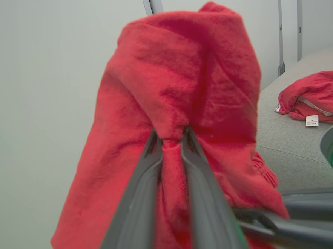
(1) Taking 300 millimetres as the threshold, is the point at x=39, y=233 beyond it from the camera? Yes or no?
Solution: Yes.
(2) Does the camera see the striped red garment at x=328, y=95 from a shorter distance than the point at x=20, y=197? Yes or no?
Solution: Yes.
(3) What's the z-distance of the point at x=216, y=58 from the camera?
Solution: 82 millimetres.
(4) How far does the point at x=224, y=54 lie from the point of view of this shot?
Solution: 79 millimetres.
